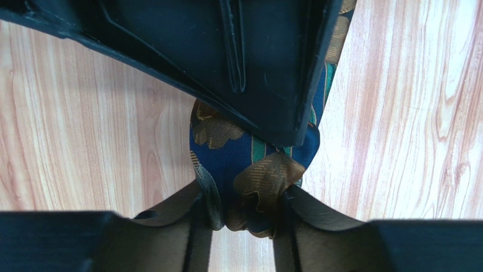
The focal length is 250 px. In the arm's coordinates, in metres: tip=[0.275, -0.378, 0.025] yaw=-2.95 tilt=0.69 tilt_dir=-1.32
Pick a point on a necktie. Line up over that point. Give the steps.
Necktie: pixel (247, 170)
Spot straight below the gripper: (243, 169)
Error right in the image ≈ 0.004 m
Error up in the image ≈ 0.016 m
Image right, in the arm's axes = (cos(yaw), sin(yaw)) = (cos(-2.95), sin(-2.95)) = (-0.982, -0.190)
Image up, in the arm's axes = (-sin(yaw), cos(yaw)) = (0.190, -0.982)
Move = error right × image right + error up × image up = 0.004 × (-0.982, -0.190) + 0.016 × (0.190, -0.982) = (-0.001, -0.016) m
Goal = tip + move = (0.275, -0.378) + (-0.001, -0.016) = (0.274, -0.394) m
Distance to move = √((-0.001)² + (-0.016)²) = 0.016 m
Lined up before the move (within 0.02 m)? 0.016 < 0.02, so yes
